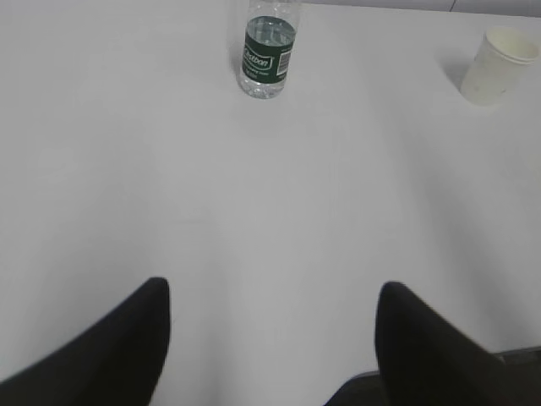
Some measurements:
Prompt: How far is the bottle seen at column 268, row 46 from me, looking through this camera? I need it in cm. A rough figure will do. Format: JSON
Response: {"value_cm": 46}

Prompt: am i right that point column 493, row 88 is further from camera than point column 95, row 245
Format: JSON
Response: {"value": true}

Prompt: How much more distant from the viewpoint is point column 234, row 219 than point column 104, row 383? I need it in cm. A rough figure will do. Format: JSON
Response: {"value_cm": 33}

Prompt: Is point column 84, row 371 less than 12 centimeters from the camera? Format: JSON
Response: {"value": true}

